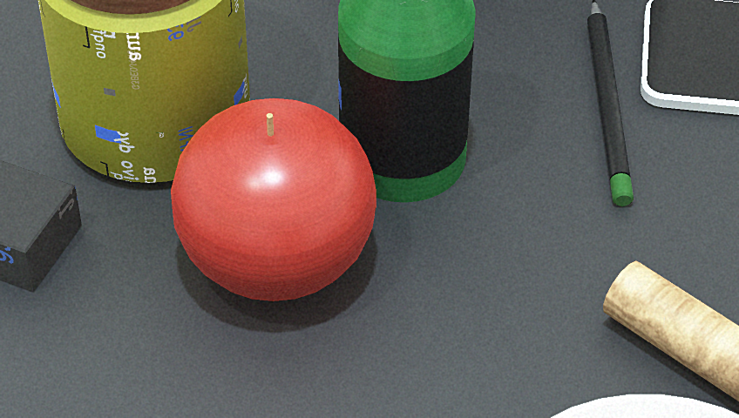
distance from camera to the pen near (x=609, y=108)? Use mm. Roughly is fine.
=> 822 mm
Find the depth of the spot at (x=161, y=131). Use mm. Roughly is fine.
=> 772 mm
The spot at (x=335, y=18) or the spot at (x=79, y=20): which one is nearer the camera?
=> The spot at (x=79, y=20)
